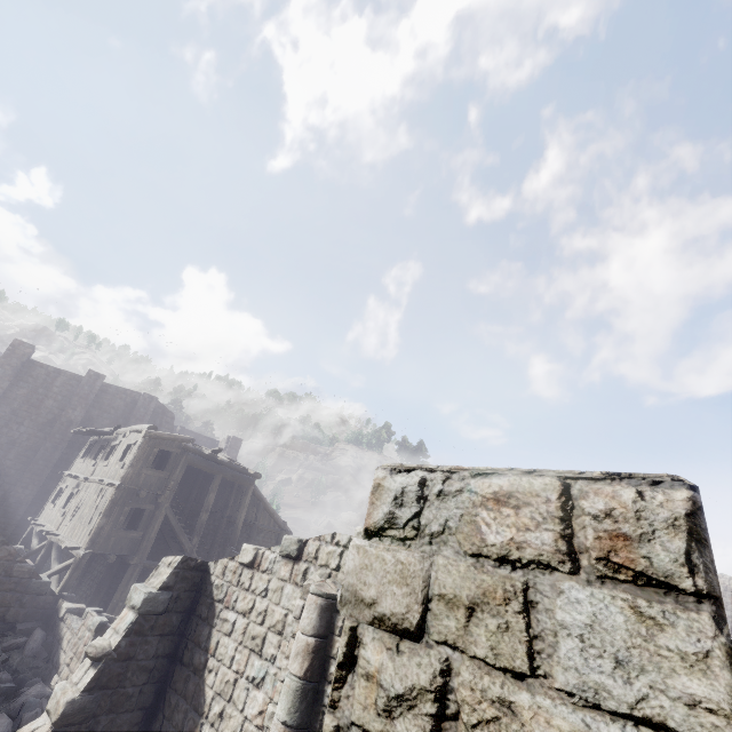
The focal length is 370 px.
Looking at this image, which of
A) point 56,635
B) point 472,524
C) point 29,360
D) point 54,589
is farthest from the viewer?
point 29,360

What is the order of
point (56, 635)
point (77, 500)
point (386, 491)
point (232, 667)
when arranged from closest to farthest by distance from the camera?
point (386, 491) → point (232, 667) → point (56, 635) → point (77, 500)

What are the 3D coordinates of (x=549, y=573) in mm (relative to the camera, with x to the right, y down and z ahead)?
(637, 720, 1270)

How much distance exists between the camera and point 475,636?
51.4 inches

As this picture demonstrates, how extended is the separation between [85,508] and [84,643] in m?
8.48

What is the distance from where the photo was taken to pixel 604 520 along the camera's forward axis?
1.25 meters

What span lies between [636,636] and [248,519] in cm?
2606

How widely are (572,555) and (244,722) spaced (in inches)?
361

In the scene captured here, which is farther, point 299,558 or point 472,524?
point 299,558

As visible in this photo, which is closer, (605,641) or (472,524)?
(605,641)

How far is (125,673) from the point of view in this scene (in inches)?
327

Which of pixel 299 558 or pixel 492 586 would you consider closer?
pixel 492 586

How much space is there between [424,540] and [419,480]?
0.26m

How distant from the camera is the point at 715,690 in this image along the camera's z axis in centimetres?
94

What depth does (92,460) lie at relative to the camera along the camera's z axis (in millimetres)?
20969

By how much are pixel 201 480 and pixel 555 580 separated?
23835 mm

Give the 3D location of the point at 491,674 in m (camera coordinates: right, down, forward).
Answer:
(0.42, 1.03, 1.22)

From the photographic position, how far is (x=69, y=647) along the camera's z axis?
12.3m

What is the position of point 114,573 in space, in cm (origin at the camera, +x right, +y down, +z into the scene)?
(-1228, 1016, 1791)

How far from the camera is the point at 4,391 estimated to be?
86.1ft

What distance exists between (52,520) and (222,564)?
16.8m

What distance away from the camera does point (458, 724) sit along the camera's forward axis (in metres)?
1.21

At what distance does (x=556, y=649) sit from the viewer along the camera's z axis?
1161 mm
